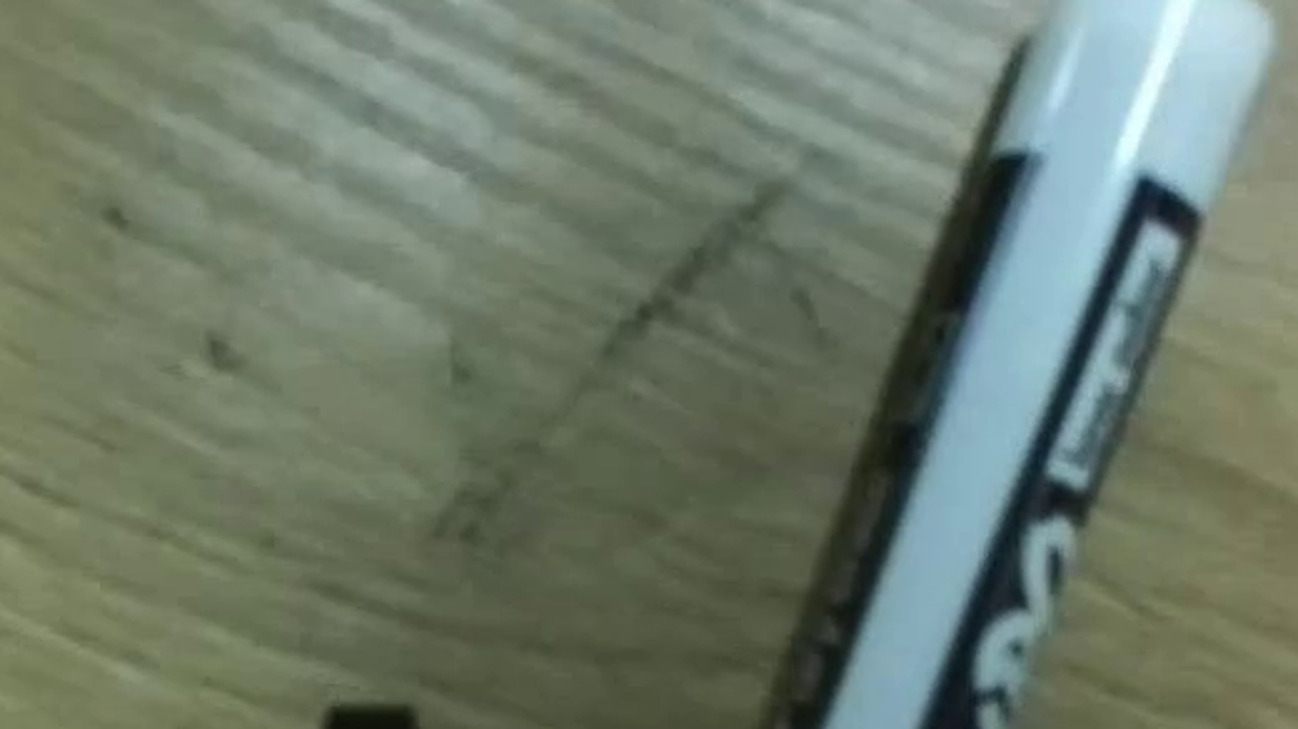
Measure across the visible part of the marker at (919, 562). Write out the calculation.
Physical size ≈ 1.8 cm
Edges: (837, 532), (1057, 612)
Size in pixels = √((1057 − 837)² + (612 − 532)²) = 234 px
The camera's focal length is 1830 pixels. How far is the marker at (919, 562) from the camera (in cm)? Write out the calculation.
Depth = focal length × physical size / size in pixels = 1830 × 1.8 / 234 = 14.1 cm
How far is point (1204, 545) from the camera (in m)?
0.157
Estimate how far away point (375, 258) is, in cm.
15.9
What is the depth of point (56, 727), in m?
0.160
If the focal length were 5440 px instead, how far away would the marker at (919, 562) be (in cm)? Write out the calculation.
Depth = focal length × physical size / size in pixels = 5440 × 1.8 / 234 = 41.8 cm
